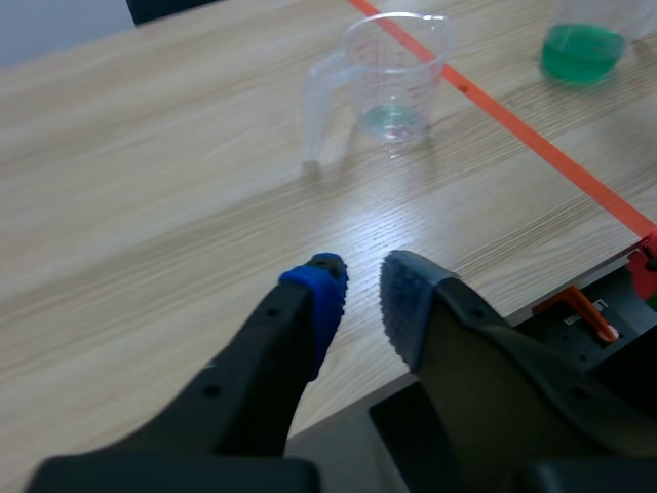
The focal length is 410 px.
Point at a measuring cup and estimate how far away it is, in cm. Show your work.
Position in the image: (391, 74)
Endpoints: (305, 87), (436, 85)
Apparent span = sqrt((436 - 305)^2 + (87 - 85)^2) = 131 px
Actual span: about 11.0 cm
Distance from the camera = focal length * actual span / apparent span = 410 * 11.0 / 131 = 34.4 cm
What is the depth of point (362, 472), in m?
0.850
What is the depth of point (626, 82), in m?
0.413
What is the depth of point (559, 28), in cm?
40.5
